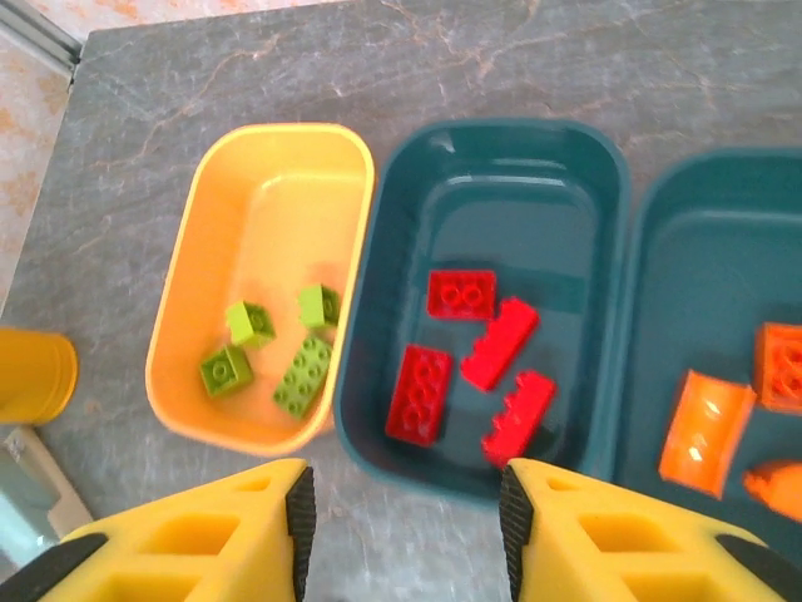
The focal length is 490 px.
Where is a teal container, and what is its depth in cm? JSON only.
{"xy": [521, 200], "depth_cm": 37.3}
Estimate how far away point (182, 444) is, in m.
0.429
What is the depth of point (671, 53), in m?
0.364
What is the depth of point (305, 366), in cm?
39.2
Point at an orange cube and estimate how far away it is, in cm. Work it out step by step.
Pixel: (778, 358)
Opposite edges: (778, 324), (778, 410)
Apparent span = 410 - 324 = 86 px
Actual span: about 5.0 cm
Distance from the camera = focal length * actual span / apparent span = 490 * 5.0 / 86 = 28.5 cm
